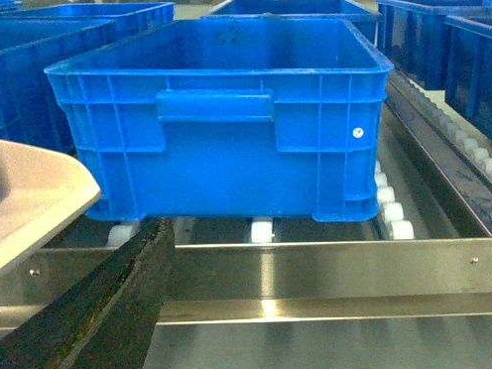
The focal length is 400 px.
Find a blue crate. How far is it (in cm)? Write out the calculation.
Pixel: (195, 117)
Opposite edges: (68, 118), (378, 119)
Size in the image = √((378 − 68)² + (119 − 118)²) = 310 px
Actual size ≈ 29.6 cm
Depth = focal length × actual size / size in the image = 400 × 29.6 / 310 = 38.2 cm
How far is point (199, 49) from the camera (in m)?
0.764
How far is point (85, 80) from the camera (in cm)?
35.7
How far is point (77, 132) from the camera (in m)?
0.385
